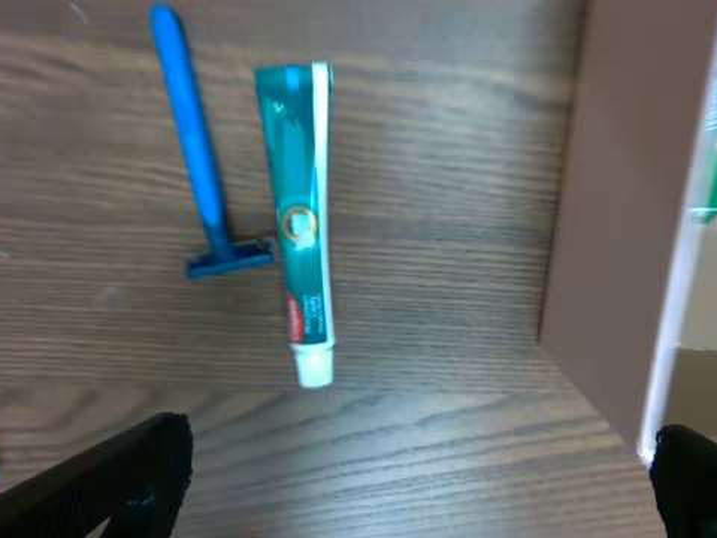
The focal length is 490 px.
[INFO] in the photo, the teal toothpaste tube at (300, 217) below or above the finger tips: above
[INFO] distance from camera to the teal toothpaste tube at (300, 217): 21 cm
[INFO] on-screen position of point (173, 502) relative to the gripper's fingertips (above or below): below
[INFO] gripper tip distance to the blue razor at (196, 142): 17 cm
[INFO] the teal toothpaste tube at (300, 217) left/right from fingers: 5 cm left
